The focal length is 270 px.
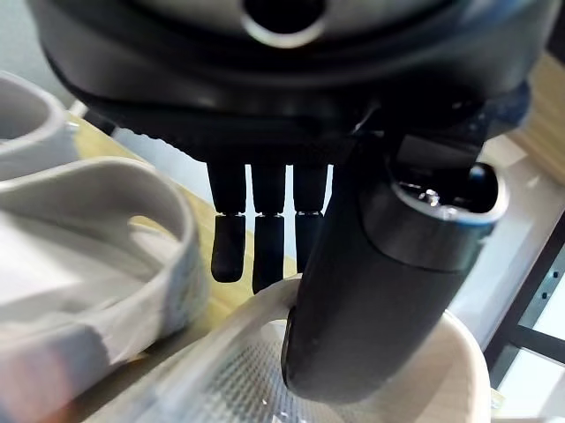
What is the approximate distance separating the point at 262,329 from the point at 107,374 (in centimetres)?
8.9

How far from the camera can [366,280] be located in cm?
6.4

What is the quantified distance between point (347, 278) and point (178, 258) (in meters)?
0.097

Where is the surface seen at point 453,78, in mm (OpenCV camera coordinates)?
(28, -25, 48)

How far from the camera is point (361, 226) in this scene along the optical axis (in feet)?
0.198

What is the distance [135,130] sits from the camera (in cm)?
6.2

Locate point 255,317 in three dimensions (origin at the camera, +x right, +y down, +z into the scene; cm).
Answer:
(-1.2, 2.9, 8.2)

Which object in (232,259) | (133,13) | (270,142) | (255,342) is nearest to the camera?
(133,13)

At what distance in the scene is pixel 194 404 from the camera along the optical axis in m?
0.069

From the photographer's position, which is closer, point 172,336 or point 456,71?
point 456,71

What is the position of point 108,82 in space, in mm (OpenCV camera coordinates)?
(-36, -27, 51)

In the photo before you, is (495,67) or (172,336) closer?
(495,67)

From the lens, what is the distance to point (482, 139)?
0.056 m

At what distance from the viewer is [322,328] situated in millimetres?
75

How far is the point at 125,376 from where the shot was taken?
5.02 inches

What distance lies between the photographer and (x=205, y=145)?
0.067 meters

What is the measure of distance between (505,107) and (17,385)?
161mm

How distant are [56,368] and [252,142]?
0.113 metres

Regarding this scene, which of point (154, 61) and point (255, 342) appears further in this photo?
point (255, 342)

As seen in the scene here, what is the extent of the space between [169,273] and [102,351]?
4.0 centimetres

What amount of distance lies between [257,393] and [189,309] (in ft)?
0.303

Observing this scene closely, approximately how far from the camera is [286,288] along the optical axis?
90 mm

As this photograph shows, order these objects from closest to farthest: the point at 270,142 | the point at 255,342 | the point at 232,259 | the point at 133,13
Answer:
the point at 133,13 → the point at 270,142 → the point at 255,342 → the point at 232,259
